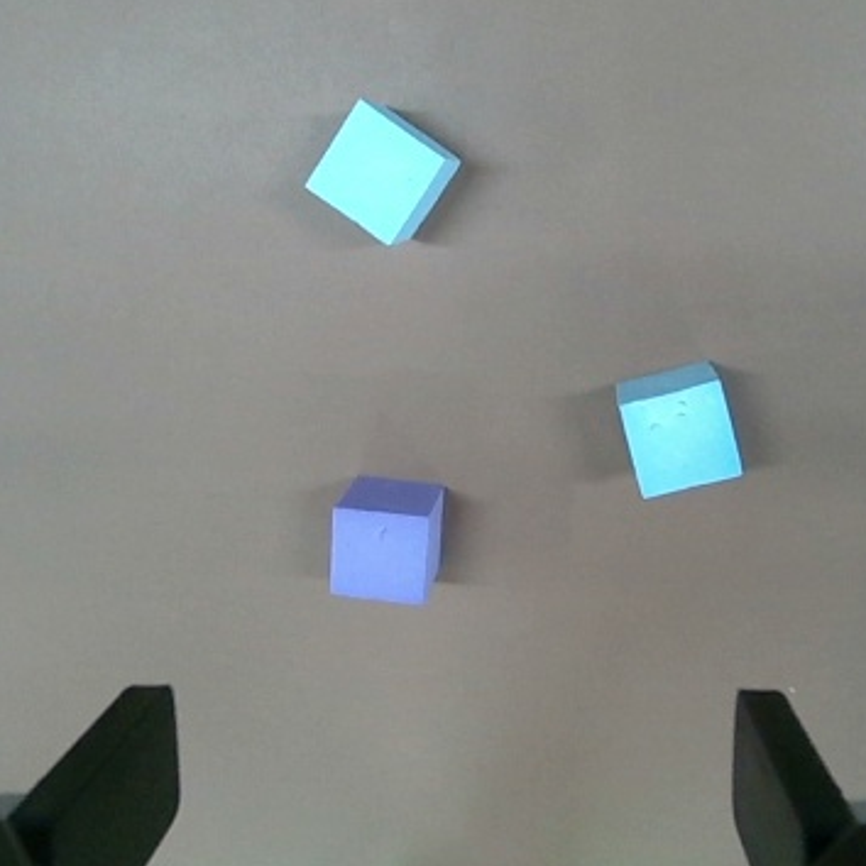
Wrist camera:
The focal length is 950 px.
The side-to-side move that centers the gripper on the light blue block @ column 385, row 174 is 0.063 meters to the left.
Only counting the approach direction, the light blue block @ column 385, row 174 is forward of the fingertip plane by 0.386 meters.
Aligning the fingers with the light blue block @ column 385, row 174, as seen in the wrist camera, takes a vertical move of 0.149 meters up.
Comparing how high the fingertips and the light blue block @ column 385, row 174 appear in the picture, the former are lower.
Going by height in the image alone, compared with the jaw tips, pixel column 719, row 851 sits lower.
